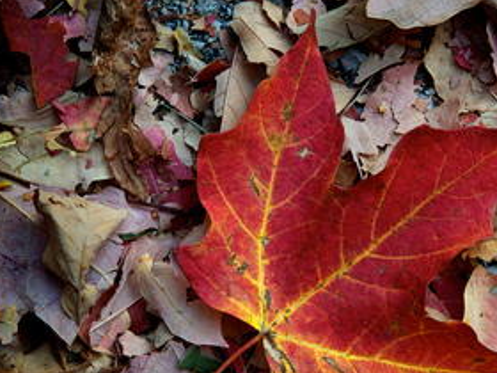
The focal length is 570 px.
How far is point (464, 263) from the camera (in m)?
0.165
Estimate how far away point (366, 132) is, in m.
0.166
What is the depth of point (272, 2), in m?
0.173
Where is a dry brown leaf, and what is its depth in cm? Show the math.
Position in the image: (75, 244)
Endpoints: (75, 196), (75, 320)
Span in the image = 320 − 196 = 124 px
True span ≈ 3.2 cm
Depth = focal length × true span / span in the image = 570 × 3.2 / 124 = 14.7 cm
